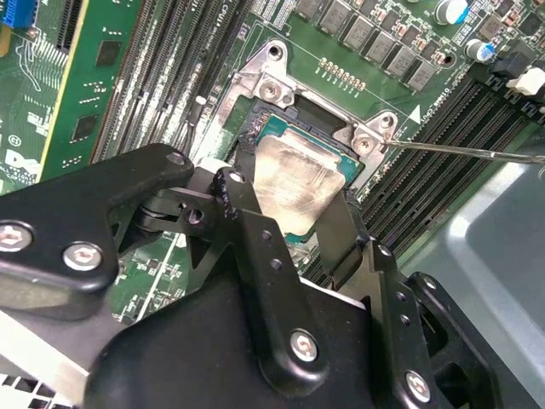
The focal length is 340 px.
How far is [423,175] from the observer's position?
15.8 centimetres

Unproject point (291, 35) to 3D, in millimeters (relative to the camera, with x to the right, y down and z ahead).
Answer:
(8, -64, 128)

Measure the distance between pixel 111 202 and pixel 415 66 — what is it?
0.120 metres

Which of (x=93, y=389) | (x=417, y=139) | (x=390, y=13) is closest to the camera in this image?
(x=93, y=389)

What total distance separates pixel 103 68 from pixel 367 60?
98 mm

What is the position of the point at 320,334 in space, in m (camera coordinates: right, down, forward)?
(0.010, 0.026, 0.067)

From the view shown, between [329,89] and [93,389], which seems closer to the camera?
[93,389]

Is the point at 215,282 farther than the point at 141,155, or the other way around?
the point at 141,155

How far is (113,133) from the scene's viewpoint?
0.472 feet

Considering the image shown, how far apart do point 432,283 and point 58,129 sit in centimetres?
13.7

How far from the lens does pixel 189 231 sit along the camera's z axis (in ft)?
0.346

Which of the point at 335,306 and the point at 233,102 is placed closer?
the point at 335,306

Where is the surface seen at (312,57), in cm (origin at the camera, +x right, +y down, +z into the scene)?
(1.6, -5.7, 13.2)

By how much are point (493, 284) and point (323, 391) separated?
0.383 feet

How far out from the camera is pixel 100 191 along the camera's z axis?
0.077 meters

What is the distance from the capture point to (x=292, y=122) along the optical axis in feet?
0.467

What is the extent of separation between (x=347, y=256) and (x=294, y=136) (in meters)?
0.053

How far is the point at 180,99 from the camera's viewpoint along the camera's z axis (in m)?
0.138

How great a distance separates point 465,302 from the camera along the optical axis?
0.489ft

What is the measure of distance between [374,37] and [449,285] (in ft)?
0.382

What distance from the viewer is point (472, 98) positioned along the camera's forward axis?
13.9cm

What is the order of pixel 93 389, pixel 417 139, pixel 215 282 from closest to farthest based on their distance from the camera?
pixel 93 389
pixel 215 282
pixel 417 139

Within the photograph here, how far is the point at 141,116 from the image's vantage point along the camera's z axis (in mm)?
141
